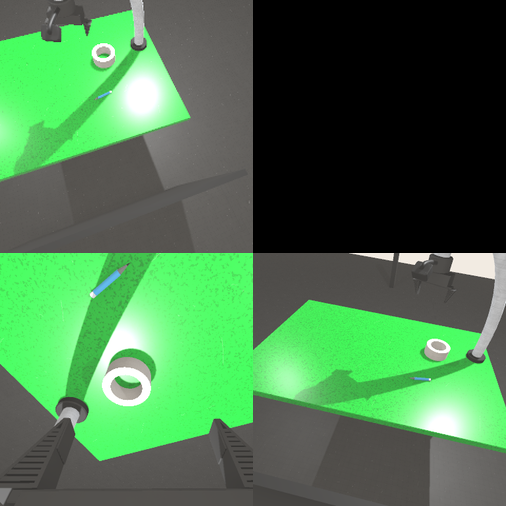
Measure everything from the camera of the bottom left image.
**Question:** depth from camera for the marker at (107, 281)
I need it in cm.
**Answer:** 35.6 centimeters

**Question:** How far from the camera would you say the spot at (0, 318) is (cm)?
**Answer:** 44.1 centimeters

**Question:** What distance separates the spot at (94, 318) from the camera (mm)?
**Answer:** 411 millimeters

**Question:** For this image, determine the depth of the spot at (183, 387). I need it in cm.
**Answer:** 48.4 centimeters

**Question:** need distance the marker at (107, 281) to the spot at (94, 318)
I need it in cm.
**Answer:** 8.3 centimeters

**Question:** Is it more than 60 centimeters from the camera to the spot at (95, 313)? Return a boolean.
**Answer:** false

